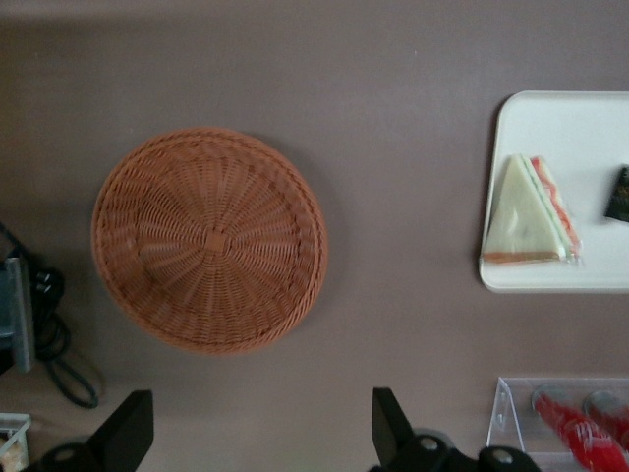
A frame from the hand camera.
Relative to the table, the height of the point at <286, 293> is 1.1 inches.
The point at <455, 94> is 0.0 inches above the table.
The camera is 20.0 inches above the table.
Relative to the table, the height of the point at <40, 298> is 1.3 inches.
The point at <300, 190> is 2.3 inches above the table.
